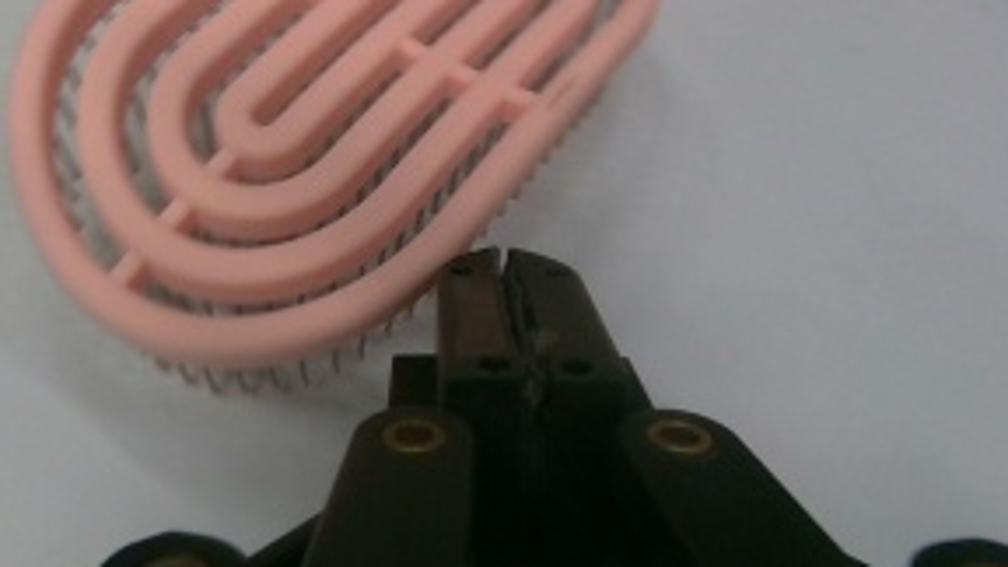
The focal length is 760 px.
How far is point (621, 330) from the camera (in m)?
0.142
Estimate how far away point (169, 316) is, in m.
0.103
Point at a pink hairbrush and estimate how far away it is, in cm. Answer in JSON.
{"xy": [327, 50], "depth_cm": 11.8}
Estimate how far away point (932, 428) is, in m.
0.143
